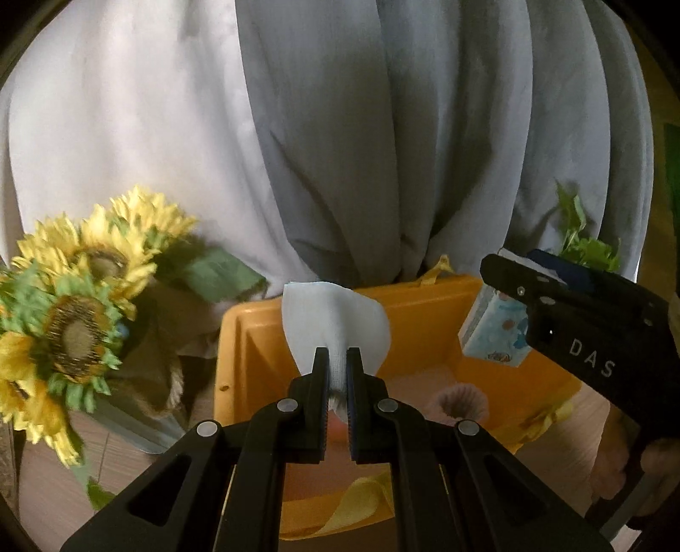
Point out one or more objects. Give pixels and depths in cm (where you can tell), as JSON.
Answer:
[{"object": "tissue pack", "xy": [493, 335]}, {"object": "sunflower bouquet", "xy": [76, 314]}, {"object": "white cloth", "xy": [335, 327], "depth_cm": 13.3}, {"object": "orange bin", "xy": [239, 339], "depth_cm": 20.6}]

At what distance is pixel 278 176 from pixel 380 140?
14.2 centimetres

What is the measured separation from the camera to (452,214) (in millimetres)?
304

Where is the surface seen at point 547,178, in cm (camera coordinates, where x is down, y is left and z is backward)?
(-16.4, -31.5, -26.9)

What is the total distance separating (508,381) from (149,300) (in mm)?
364

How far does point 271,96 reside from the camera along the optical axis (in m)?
0.23

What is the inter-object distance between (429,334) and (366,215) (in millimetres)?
158

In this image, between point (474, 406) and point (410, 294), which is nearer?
point (474, 406)

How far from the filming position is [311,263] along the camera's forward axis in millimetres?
388

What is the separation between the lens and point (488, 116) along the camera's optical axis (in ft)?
0.68

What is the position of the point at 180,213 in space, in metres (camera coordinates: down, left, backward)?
(-0.063, 0.130, -0.183)

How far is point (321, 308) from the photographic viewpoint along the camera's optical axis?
142 millimetres

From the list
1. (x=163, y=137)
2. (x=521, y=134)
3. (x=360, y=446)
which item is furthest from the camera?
(x=521, y=134)

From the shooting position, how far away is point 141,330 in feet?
0.54

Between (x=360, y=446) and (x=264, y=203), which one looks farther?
(x=264, y=203)

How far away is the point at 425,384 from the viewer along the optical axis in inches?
12.49

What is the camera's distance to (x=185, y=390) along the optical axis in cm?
29.9

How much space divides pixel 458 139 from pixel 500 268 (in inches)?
10.17
